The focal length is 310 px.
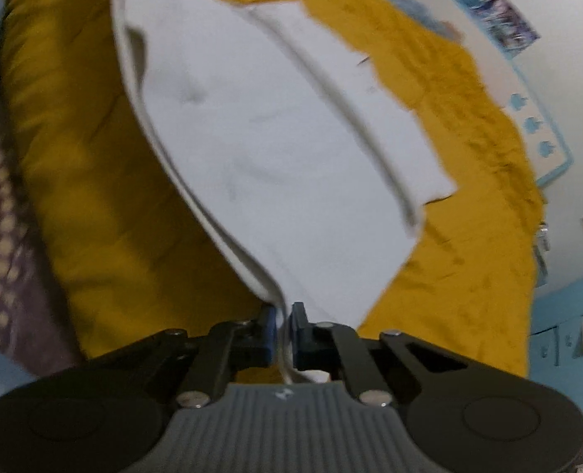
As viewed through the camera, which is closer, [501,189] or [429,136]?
[429,136]

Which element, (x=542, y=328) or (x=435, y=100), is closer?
(x=435, y=100)

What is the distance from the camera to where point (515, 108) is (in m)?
1.463

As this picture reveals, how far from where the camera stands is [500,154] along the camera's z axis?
1172 millimetres

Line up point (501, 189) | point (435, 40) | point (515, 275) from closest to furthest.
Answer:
1. point (515, 275)
2. point (501, 189)
3. point (435, 40)

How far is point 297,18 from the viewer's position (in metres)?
0.530

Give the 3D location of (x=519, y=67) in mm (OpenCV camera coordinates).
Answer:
(1443, -1067, 1350)

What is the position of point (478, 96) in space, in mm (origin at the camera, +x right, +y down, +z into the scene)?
(937, -703, 1246)

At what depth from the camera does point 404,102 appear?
732mm

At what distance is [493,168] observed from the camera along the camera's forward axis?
1.091 m

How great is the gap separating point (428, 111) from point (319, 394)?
96.2 centimetres

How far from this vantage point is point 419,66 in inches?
44.06

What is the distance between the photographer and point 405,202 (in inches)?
16.79

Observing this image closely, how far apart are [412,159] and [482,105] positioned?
1138 mm

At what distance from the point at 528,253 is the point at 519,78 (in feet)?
4.094

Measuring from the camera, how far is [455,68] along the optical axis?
4.135 ft

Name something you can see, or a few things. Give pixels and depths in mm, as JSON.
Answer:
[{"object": "yellow bedspread", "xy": [472, 222], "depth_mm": 632}]

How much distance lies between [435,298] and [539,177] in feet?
6.074
